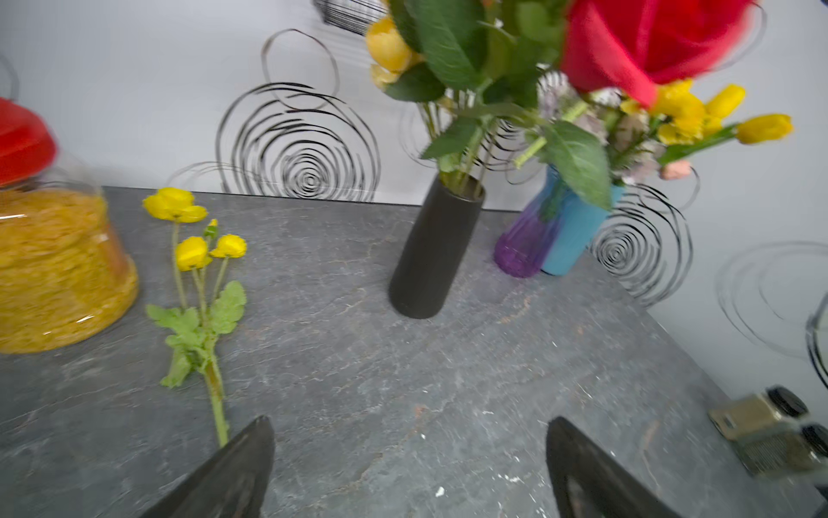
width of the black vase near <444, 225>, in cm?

Roughly 7.9cm.

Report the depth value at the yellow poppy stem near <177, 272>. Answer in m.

Roughly 0.406m.

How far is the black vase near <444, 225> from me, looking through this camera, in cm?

Roughly 36.5cm.

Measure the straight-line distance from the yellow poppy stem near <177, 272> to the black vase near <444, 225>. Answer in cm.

Roughly 37.7cm.

